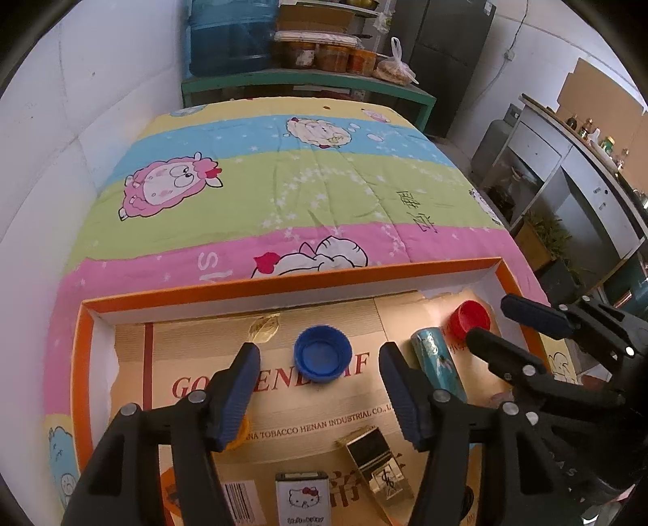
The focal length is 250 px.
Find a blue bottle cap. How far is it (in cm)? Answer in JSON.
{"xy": [322, 349], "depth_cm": 13.4}
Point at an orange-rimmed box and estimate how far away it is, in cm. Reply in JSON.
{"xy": [489, 278], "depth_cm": 17.3}
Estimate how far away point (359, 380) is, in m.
0.131
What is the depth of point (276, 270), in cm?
16.3
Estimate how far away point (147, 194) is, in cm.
19.4
